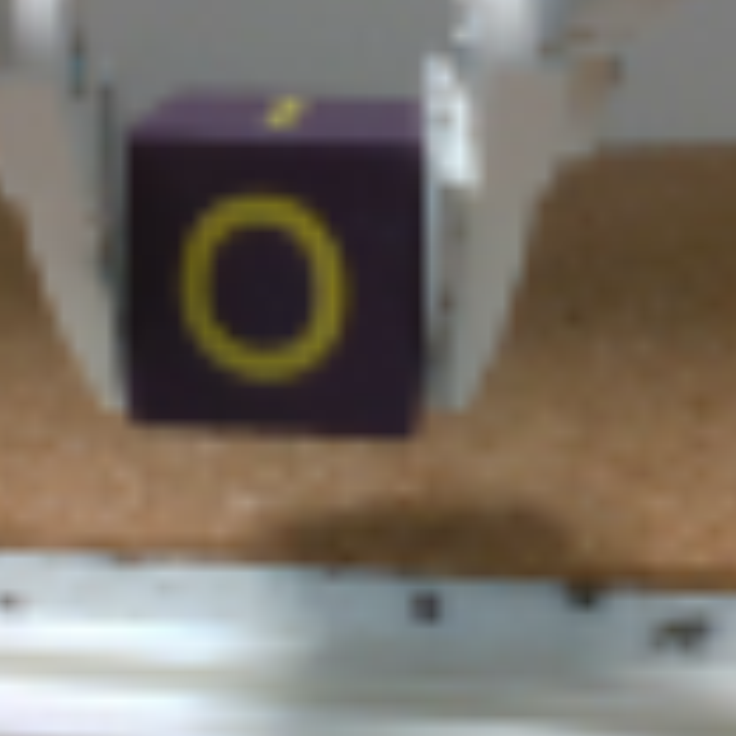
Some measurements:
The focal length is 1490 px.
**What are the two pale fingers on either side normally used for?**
They are normally used for gripping and holding objects.

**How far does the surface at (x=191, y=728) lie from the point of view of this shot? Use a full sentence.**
Along the camera's viewing axis, the surface at (x=191, y=728) is 178 mm out.

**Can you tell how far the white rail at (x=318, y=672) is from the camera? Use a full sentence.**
From the viewpoint of this photo, the white rail at (x=318, y=672) is 189 mm away.

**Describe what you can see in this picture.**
A dark purple cube with a yellow ring-shaped mark on its front is held between two pale gripper fingers above a brown speckled surface, with a pale, shiny strip along the bottom.

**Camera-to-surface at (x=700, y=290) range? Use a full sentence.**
The surface at (x=700, y=290) has a depth from the camera of 301 mm.

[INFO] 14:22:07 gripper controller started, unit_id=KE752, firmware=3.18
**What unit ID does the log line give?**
The unit ID is KE752.

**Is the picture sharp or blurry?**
The picture is blurry, with soft edges and little fine detail.

